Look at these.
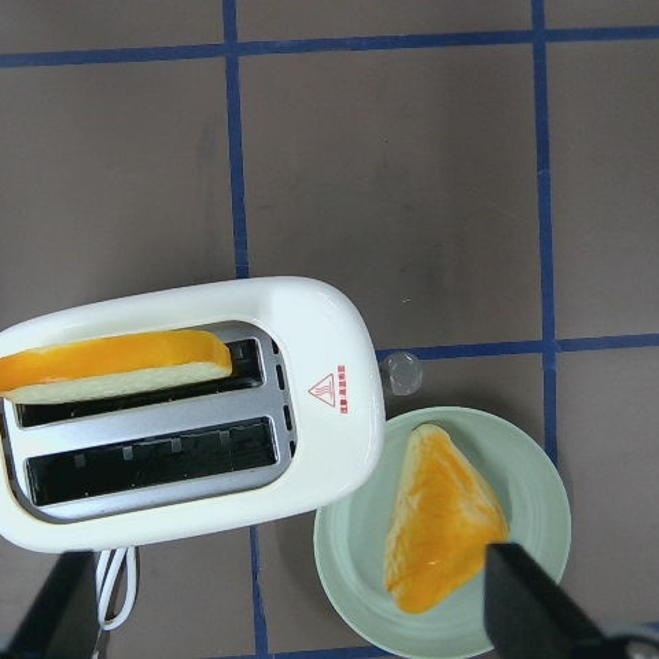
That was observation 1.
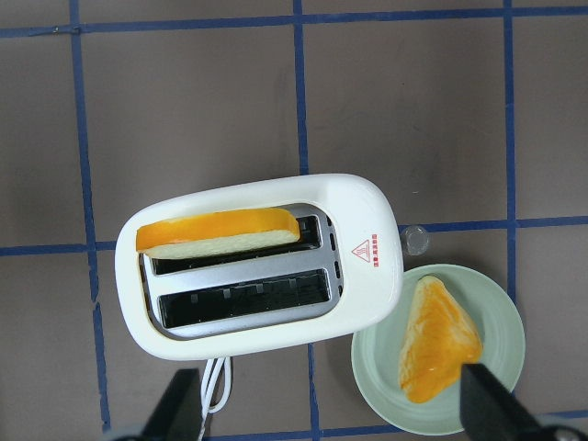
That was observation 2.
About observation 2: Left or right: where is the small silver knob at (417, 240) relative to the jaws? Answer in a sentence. Horizontally, the small silver knob at (417, 240) is offset from the gripper to the right.
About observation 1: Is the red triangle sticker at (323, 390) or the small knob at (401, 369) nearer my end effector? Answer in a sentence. Checking the red triangle sticker at (323, 390) against the small knob at (401, 369), the one nearer my gripper is the red triangle sticker.
